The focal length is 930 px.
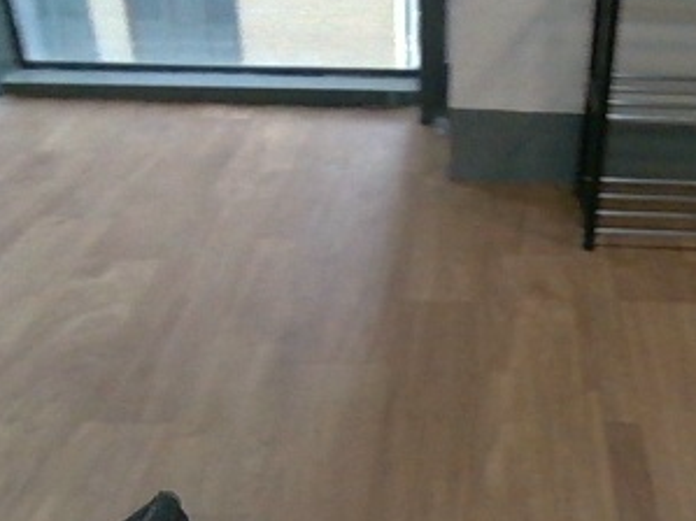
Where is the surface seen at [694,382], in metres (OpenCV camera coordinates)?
(0.366, 0.128, 0.938)

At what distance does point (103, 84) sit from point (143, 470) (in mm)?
1172

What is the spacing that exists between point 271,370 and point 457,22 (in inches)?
23.47

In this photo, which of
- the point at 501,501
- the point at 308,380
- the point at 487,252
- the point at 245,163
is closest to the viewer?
the point at 501,501

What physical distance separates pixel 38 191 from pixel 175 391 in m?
0.627

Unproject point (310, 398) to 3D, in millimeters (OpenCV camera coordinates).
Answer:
(-37, 143, 958)

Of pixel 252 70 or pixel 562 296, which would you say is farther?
pixel 252 70

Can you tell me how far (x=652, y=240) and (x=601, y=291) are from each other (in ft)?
0.558

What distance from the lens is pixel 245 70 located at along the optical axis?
190.3cm

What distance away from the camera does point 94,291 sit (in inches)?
46.84

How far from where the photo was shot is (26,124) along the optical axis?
176.8 centimetres

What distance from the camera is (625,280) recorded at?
114.1 centimetres

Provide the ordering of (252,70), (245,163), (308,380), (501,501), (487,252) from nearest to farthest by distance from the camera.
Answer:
(501,501) → (308,380) → (487,252) → (245,163) → (252,70)

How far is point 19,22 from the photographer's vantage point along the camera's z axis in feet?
6.453

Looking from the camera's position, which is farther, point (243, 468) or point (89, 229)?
point (89, 229)

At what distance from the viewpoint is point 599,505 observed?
78.7cm

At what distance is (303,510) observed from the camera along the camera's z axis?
2.655 ft

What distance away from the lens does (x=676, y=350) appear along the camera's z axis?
3.258 ft

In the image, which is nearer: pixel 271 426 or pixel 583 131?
pixel 271 426

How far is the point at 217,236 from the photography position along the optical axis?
1317mm

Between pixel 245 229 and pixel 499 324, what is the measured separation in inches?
17.00

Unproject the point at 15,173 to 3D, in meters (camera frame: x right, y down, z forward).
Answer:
(-0.519, -0.134, 1.562)

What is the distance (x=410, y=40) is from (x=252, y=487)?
1.178 metres
